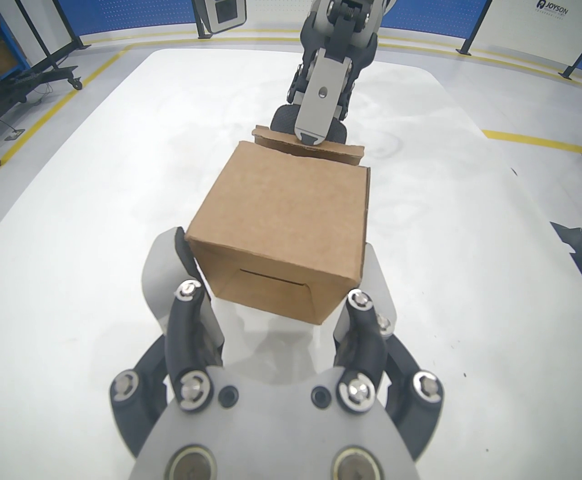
Q: Depth check: which is nearer the camera, point (x=494, y=212) or point (x=262, y=357)?
A: point (x=262, y=357)
Q: Which one is closer to the lens, the carton @ (x=281, y=217) or point (x=383, y=55), in this image?
A: carton @ (x=281, y=217)
Q: Is point (x=440, y=332) further away from the camera than point (x=220, y=36)?
A: No
Q: Is point (x=126, y=34) farther from the camera than point (x=183, y=145), or is it the other way around?
A: point (x=126, y=34)
Q: What is the direct line distance between point (x=183, y=145) and the carton @ (x=281, y=217) (mm)?
A: 226
Q: Length of the straight line joining point (x=220, y=36) and point (x=126, y=34) (mm)?
A: 1106
Q: Using depth, how far is point (x=494, y=212) from point (x=440, y=332) (mm)?
A: 166
Q: If you stretched a string from point (x=262, y=357) straight to point (x=383, y=55), how long would it be (mm)?
A: 2923
